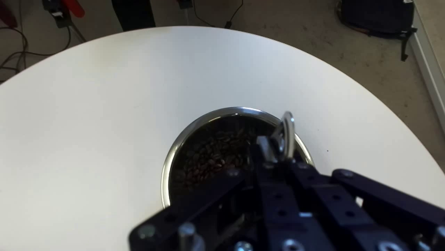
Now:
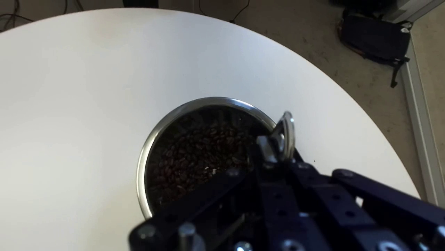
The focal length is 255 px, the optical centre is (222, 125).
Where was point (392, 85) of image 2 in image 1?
[402, 59]
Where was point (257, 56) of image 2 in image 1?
[256, 57]
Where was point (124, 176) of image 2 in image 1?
[146, 193]
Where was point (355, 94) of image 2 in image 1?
[365, 74]
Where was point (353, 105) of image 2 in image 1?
[360, 90]
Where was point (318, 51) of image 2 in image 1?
[321, 36]
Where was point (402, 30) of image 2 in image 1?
[404, 1]
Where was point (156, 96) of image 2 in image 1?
[165, 111]
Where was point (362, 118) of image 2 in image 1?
[371, 101]
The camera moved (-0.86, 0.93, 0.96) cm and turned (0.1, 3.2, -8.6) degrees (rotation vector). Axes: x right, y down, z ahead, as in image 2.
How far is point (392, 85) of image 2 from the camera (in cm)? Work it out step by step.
In image 1: (402, 59)
Lens distortion: small
With the camera's turn undone = (402, 59) rotated by (-0.1, -3.2, 8.6) degrees = (389, 87)
Disparity in x = 389 − 392 = -3 px, too small to triangulate
Depth by eye ≈ 143.6 cm
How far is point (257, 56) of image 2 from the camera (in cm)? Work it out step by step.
In image 1: (256, 57)
Lens distortion: small
With the camera's turn undone = (256, 57) rotated by (-0.1, -3.2, 8.6) degrees = (251, 63)
Disparity in y = 63 − 56 = 7 px, too small to triangulate
Depth by eye ≈ 44.4 cm
